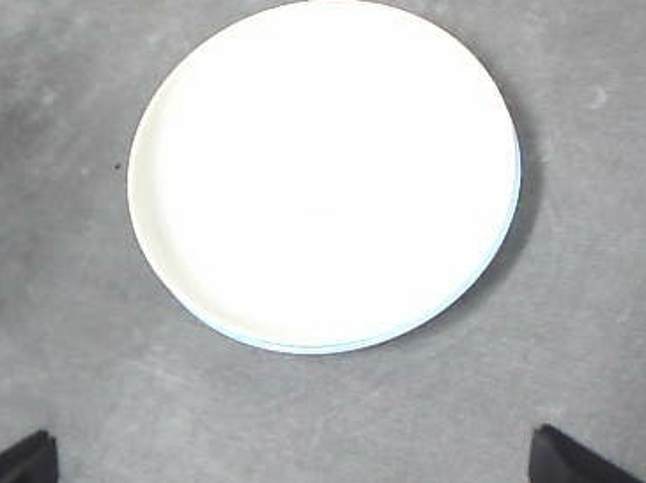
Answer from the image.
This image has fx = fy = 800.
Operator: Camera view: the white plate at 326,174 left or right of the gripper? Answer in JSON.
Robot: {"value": "right"}
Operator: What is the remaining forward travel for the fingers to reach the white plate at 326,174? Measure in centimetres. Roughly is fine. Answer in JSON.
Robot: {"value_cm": 33}
